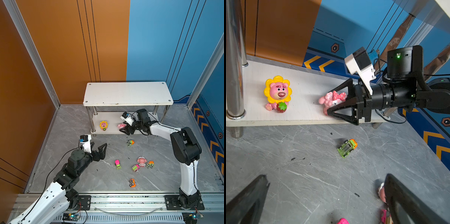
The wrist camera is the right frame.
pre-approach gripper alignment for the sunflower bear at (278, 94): 0.090 m left; 0.002 m up
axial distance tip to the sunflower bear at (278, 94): 0.174 m
